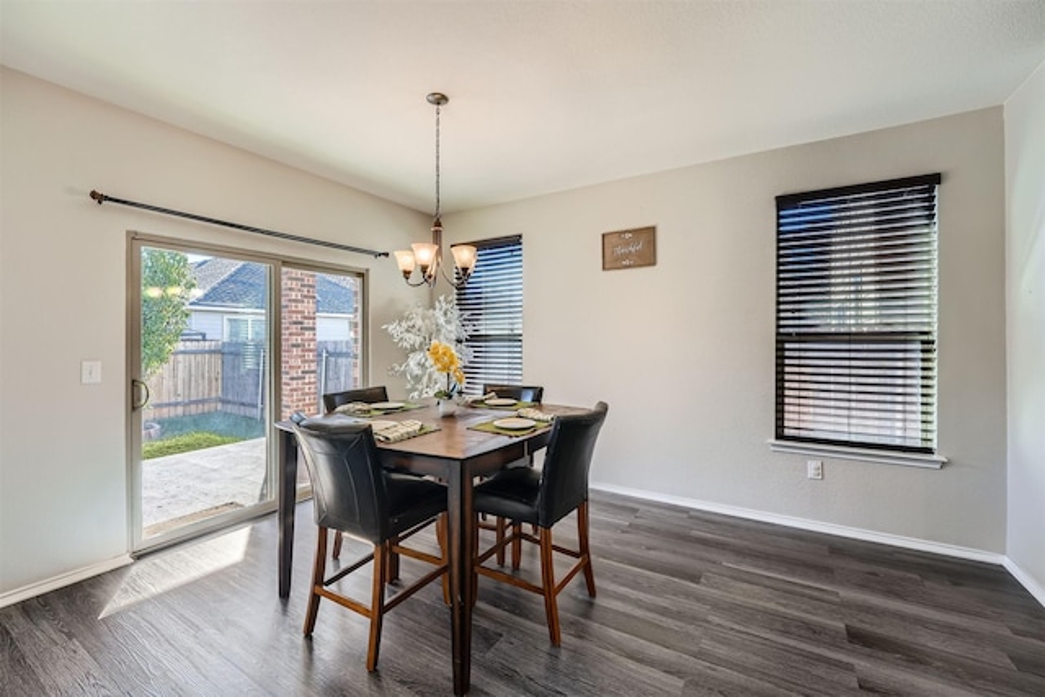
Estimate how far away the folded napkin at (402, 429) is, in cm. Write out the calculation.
Endpoints: (372, 431), (427, 429)
Actual size ≈ 25.0 cm
Apparent size = √((427 - 372)² + (431 - 429)²) = 55 px
Focal length ≈ 450 px
Distance = focal length × actual size / apparent size = 450 × 25.0 / 55 = 204.5 cm
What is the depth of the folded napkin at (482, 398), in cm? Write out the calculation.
Endpoints: (464, 401), (496, 398)
Actual size ≈ 21.8 cm
Apparent size = √((496 - 464)² + (401 - 398)²) = 32 px
Distance = focal length × actual size / apparent size = 450 × 21.8 / 32 = 306.6 cm
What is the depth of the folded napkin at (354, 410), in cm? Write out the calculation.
Endpoints: (332, 412), (372, 412)
Actual size ≈ 23.6 cm
Apparent size = 372 - 332 = 40 px
Distance = focal length × actual size / apparent size = 450 × 23.6 / 40 = 265.5 cm
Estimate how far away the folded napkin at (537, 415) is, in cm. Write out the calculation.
Endpoints: (518, 408), (553, 419)
Actual size ≈ 20.5 cm
Apparent size = √((553 - 518)² + (419 - 408)²) = 37 px
Distance = focal length × actual size / apparent size = 450 × 20.5 / 37 = 249.3 cm
